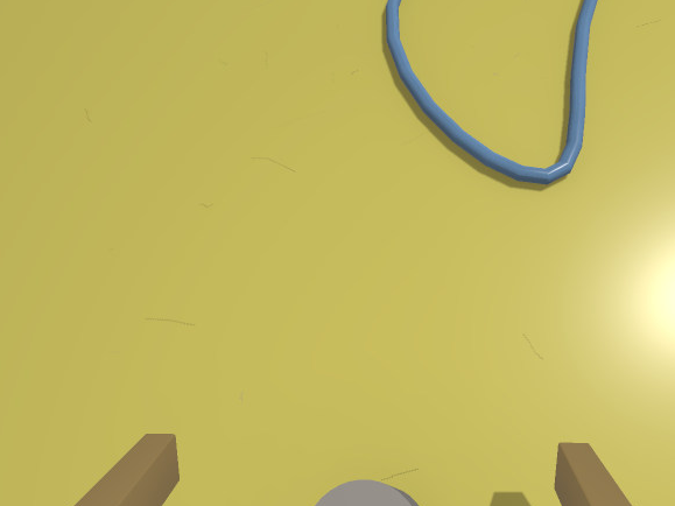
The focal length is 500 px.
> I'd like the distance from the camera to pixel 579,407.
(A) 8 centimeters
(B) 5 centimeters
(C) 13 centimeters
C
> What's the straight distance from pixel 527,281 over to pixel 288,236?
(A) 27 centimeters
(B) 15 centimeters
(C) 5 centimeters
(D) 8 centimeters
D
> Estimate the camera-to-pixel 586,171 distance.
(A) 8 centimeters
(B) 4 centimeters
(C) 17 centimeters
C
